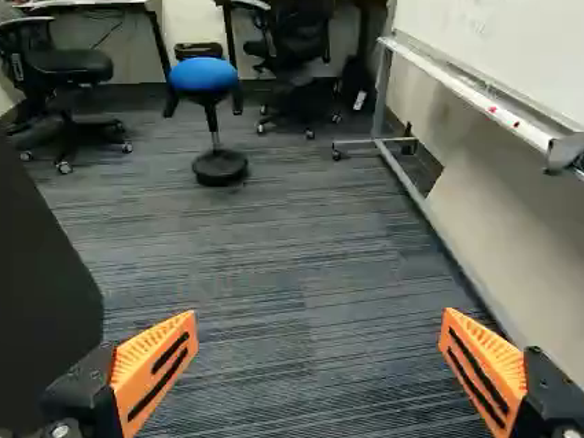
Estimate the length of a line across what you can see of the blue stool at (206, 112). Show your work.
True size ~ 62.1 cm
Edge pixels: (201, 58), (214, 185)
Size in pixels = sqrt((214 - 201)**2 + (185 - 58)**2) = 128 px
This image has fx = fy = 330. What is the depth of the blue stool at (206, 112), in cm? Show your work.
Distance = focal length * true size / size in pixels = 330 * 62.1 / 128 = 160.1 cm
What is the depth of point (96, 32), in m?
2.639
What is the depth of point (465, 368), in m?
0.157
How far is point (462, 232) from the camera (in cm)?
144.1
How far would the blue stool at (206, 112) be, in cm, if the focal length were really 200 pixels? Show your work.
Distance = focal length * true size / size in pixels = 200 * 62.1 / 128 = 97.0 cm
